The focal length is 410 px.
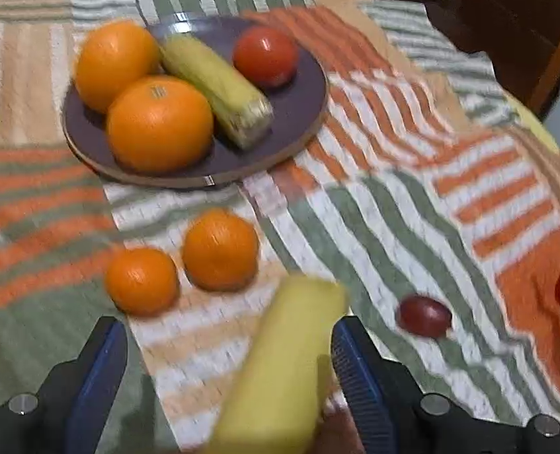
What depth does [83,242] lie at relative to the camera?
19.9 centimetres

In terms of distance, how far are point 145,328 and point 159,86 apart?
138 millimetres

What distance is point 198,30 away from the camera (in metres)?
0.317

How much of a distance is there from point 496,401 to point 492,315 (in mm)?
59

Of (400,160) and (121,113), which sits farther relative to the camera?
(400,160)

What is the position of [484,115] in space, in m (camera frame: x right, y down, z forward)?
(0.190, -0.100, 0.331)

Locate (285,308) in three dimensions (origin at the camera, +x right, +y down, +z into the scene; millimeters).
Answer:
(3, 34, 166)

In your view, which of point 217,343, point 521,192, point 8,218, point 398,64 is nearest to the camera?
point 217,343

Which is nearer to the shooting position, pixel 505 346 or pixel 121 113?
pixel 505 346

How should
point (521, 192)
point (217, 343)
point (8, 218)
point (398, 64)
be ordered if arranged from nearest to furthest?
point (217, 343)
point (8, 218)
point (521, 192)
point (398, 64)

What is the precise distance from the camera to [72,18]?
344 millimetres

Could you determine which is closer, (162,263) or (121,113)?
(162,263)

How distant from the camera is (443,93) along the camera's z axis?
321 millimetres

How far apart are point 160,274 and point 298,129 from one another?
0.132m

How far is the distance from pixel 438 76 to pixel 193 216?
0.254 meters

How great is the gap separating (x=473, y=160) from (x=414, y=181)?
0.202 feet

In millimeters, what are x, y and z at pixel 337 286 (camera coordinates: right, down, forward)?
(25, 26, 174)

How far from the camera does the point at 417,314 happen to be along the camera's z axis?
0.599ft

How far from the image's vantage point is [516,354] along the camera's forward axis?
0.182 meters

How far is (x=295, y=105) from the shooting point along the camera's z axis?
27.4cm

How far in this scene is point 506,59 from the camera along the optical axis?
1.731 meters

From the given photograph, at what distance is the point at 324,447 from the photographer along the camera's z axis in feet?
0.480

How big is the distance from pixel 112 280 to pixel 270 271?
7.9 centimetres
